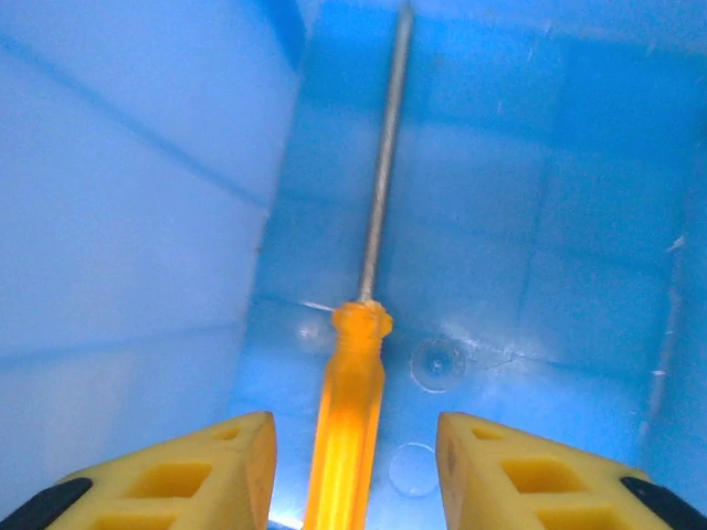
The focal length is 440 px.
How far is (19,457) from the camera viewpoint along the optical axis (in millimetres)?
69

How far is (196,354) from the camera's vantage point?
116 mm

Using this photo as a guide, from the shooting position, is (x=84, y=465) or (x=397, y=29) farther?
(x=397, y=29)

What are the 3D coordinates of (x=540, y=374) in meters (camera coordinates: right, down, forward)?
(0.056, 0.032, 0.130)

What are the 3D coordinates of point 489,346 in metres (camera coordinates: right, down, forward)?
(0.042, 0.023, 0.132)

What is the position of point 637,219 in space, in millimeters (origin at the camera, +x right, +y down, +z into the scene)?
(86, -15, 130)

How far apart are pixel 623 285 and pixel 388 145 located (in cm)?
8.3

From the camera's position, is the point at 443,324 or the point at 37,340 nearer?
the point at 37,340

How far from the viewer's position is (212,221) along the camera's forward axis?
110 mm

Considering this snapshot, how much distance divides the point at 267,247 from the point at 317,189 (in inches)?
0.97

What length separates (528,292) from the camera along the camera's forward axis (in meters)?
0.132

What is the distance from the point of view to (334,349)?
0.137m

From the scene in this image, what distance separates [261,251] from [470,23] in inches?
3.82

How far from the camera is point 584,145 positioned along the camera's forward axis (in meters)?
0.132

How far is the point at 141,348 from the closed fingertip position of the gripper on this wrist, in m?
0.050

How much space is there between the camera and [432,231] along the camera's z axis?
0.446 feet

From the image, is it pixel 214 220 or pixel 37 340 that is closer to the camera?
pixel 37 340

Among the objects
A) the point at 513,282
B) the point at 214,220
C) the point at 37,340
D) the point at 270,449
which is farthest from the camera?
the point at 513,282

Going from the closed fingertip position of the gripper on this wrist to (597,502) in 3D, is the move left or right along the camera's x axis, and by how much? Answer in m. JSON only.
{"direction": "right", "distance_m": 0.032}

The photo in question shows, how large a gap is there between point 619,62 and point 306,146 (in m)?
0.099

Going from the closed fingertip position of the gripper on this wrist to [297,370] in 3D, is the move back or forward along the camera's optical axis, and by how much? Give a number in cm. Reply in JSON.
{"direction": "forward", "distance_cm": 4.5}

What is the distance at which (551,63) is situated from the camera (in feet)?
0.435

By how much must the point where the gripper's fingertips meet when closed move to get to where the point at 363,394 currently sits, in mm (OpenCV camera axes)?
(2, -1, 26)

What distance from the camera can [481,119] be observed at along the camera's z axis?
136 millimetres

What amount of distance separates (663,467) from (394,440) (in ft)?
0.245

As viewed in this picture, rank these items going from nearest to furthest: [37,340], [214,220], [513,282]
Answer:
[37,340] < [214,220] < [513,282]

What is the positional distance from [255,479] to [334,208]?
0.280ft
